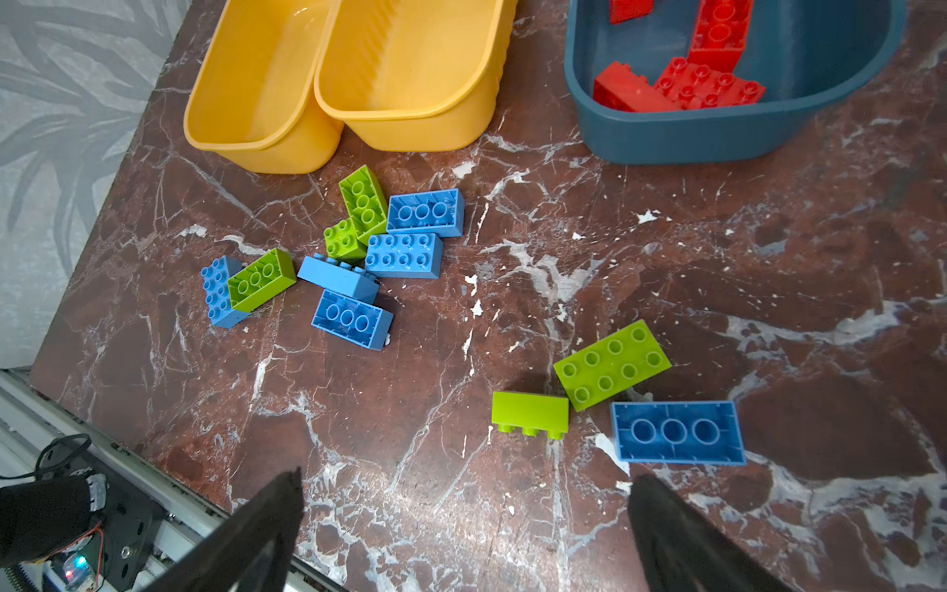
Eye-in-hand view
Input: Tell me: right or left, which direction moves the gripper toward the lime green lego at (626, 358)?
Output: Right.
Input: In the frame, which way do you look from the blue lego at (662, 432) to find the green brick at (268, 276): down or up?
Output: Up.
Input: Judging by the picture, is the blue lego at (662, 432) right of the gripper or left of it?
Output: Right.
